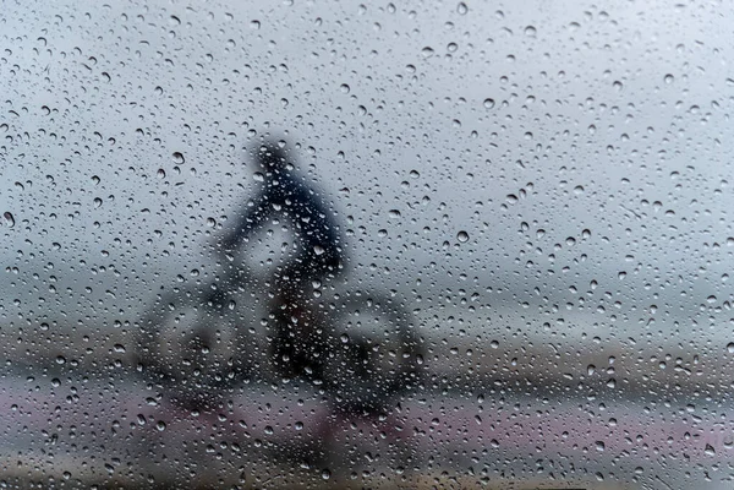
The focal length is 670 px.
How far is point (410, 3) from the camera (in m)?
3.94
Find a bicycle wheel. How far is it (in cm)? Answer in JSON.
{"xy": [370, 352], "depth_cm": 402.9}
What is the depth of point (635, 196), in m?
3.95
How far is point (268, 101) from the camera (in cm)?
401.6
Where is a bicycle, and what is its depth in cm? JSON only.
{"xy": [255, 350], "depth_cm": 406.8}
